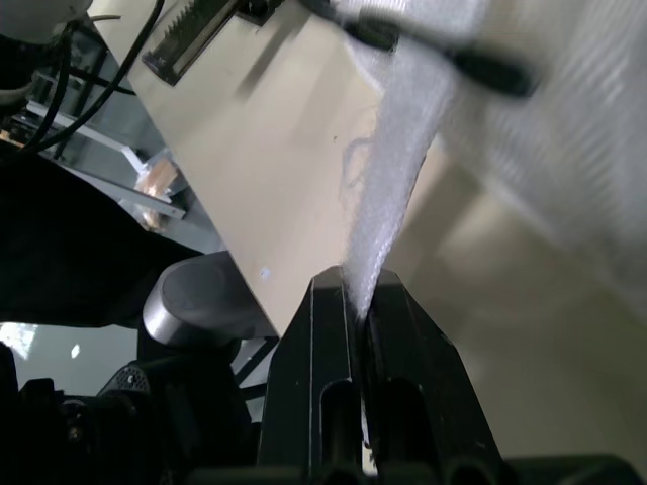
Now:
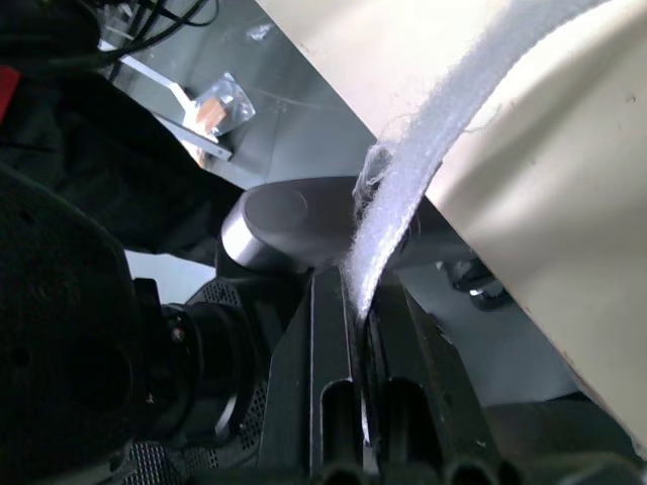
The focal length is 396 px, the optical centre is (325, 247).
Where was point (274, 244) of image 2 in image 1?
[193, 320]
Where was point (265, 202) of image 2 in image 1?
[183, 280]
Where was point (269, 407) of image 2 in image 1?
on the gripper
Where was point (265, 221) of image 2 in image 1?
[183, 299]
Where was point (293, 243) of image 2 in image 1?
[213, 318]
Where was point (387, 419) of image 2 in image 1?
on the gripper
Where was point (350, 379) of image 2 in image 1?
on the gripper
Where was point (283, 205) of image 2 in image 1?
[201, 281]
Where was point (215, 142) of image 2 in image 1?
[168, 203]
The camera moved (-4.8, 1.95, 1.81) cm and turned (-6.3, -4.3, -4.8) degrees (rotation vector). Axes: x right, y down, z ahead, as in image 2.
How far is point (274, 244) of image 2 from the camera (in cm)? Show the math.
Match in image 1: (193, 320)
Lens distortion: small
Corrected for the turn = (193, 320) rotated by (6.3, 4.3, 4.8) degrees = (223, 265)
Disparity in x = 223 - 274 = -51 px
Pixels from centre = 223 - 325 = -102 px
Depth = (focal length · move right - pixels from centre · move ahead) / disparity = (396 · (-4.8) - (-102) · 1.81) / (-51) = (-1900.8 - (-184.62)) / (-51) = -1716.18 / (-51) = 33.7 cm
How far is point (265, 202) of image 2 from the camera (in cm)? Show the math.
Match in image 1: (183, 280)
Lens distortion: small
Corrected for the turn = (183, 280) rotated by (6.3, 4.3, 4.8) degrees = (216, 226)
Disparity in x = 216 - 265 = -49 px
Pixels from centre = 216 - 325 = -109 px
Depth = (focal length · move right - pixels from centre · move ahead) / disparity = (396 · (-4.8) - (-109) · 1.81) / (-49) = (-1900.8 - (-197.29)) / (-49) = -1703.51 / (-49) = 34.8 cm
